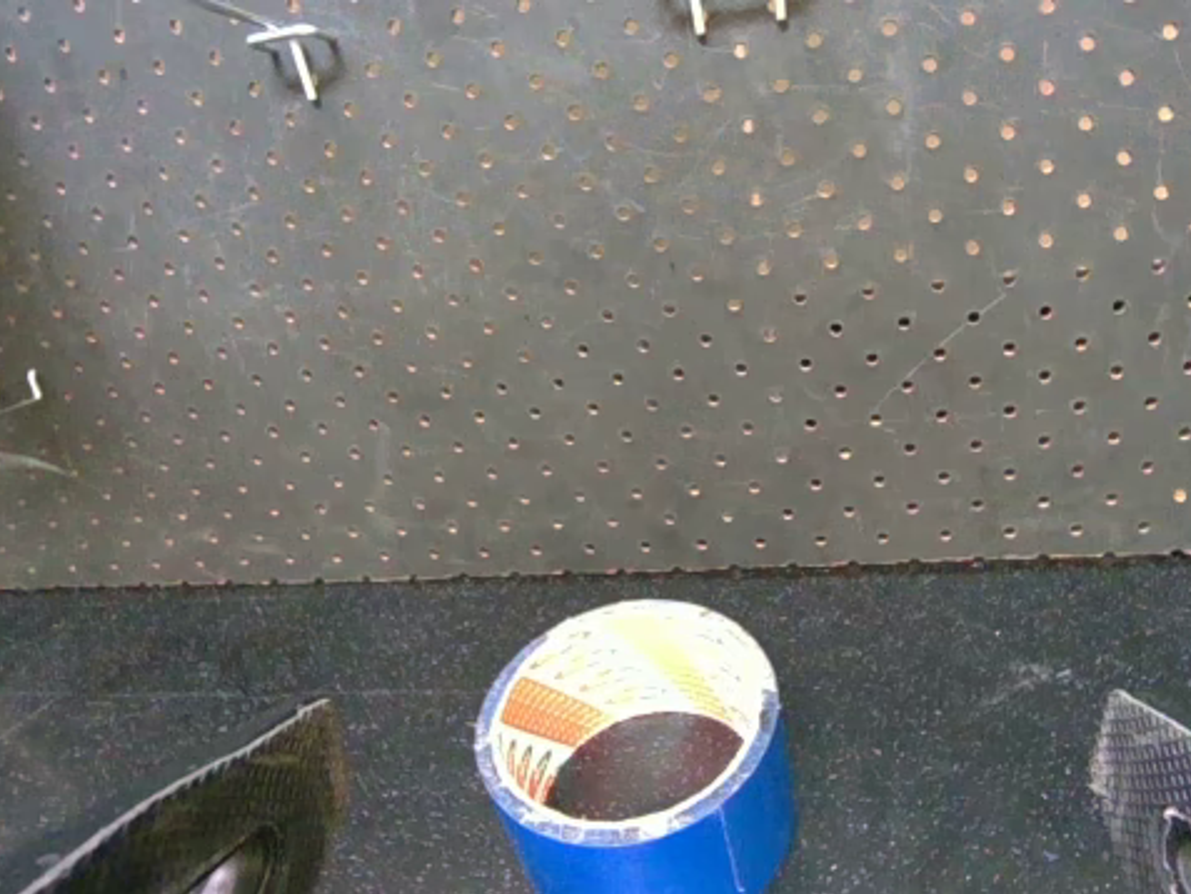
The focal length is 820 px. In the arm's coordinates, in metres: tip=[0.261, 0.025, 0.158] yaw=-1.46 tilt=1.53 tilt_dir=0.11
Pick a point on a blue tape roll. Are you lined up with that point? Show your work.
Blue tape roll: pixel (705, 850)
Where the gripper would land if lowered straight down: below the image
Gap right in the image: about -0.021 m
Gap up in the image: about 0.059 m
Image right, in the arm's axes = (cos(yaw), sin(yaw)) = (cos(-1.46), sin(-1.46)) = (0.111, -0.994)
Image up, in the arm's axes = (-sin(yaw), cos(yaw)) = (0.994, 0.111)
Move = gap right * image right + gap up * image up = -0.021 * (0.111, -0.994) + 0.059 * (0.994, 0.111) = (0.056, 0.027) m
Target = tip + move = (0.261, 0.025) + (0.056, 0.027) = (0.317, 0.052) m
Distance to move = sqrt(0.056^2 + 0.027^2) = 0.062 m
Lined up (within 0.02 m)? 0.062 >= 0.02, so no
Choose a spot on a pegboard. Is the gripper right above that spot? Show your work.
Pegboard: pixel (900, 283)
Where the gripper would land if lowered straight down: below the image
Gap right in the image: about 0.059 m
Gap up in the image: about 0.222 m
Image right, in the arm's axes = (cos(yaw), sin(yaw)) = (cos(-1.46), sin(-1.46)) = (0.111, -0.994)
Image up, in the arm's axes = (-sin(yaw), cos(yaw)) = (0.994, 0.111)
Move = gap right * image right + gap up * image up = 0.059 * (0.111, -0.994) + 0.222 * (0.994, 0.111) = (0.227, -0.034) m
Target = tip + move = (0.261, 0.025) + (0.227, -0.034) = (0.488, -0.009) m
Distance to move = sqrt(0.227^2 + (-0.034)^2) = 0.230 m
Lined up (within 0.02 m)? 0.230 >= 0.02, so no
